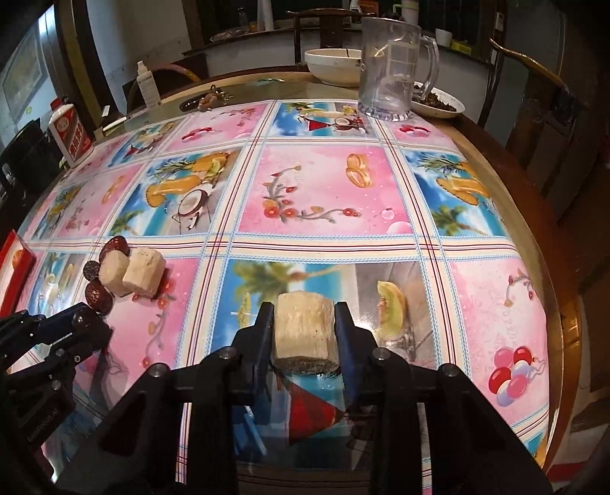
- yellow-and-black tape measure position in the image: no yellow-and-black tape measure in view
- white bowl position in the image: (332, 65)
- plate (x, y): (439, 103)
